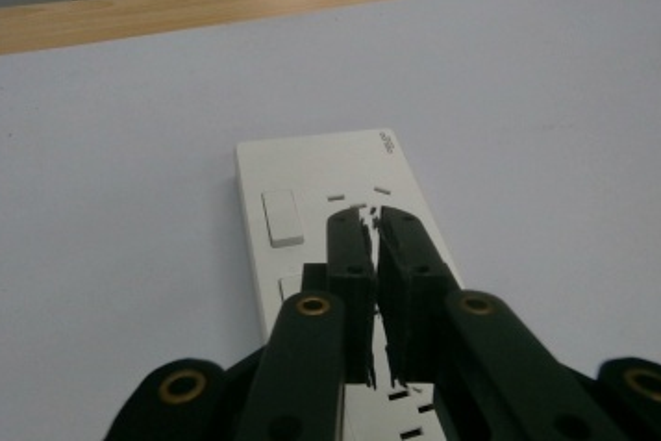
Operator: How broad is the white switch at 280,217? Give it in m.
Robot: 0.014 m.
Operator: Camera distance of the power strip at 324,182?
[A] 0.321 m
[B] 0.192 m
Robot: B
Operator: Can you measure the white switch at 280,217 to the power strip at 324,182? Give it in m.
Robot: 0.030 m.
Operator: In this picture, how far from the camera is the white switch at 280,217?
[A] 0.794 m
[B] 0.176 m
[C] 1.687 m
[D] 0.374 m
Robot: B
